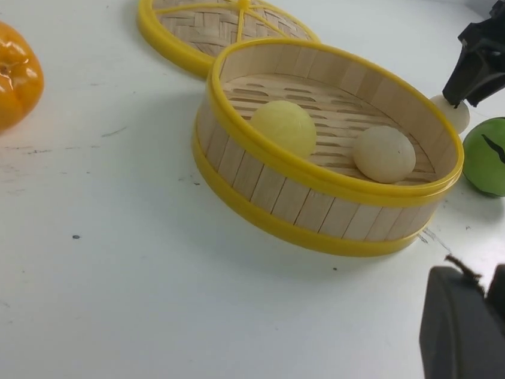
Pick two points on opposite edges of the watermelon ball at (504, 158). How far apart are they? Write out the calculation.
Physical size: about 7.4 cm
Edge pixels: (504, 117), (504, 196)
Size in the image = 196 - 117 = 79 px
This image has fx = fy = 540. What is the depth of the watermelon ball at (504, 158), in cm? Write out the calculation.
Distance from the camera = focal length * physical size / size in the image = 540 * 7.4 / 79 = 50.6 cm
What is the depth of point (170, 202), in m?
0.387
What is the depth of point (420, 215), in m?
0.408
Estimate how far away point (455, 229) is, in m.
0.473
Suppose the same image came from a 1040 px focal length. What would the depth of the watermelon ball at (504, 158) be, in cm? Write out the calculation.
Distance from the camera = focal length * physical size / size in the image = 1040 * 7.4 / 79 = 97.4 cm
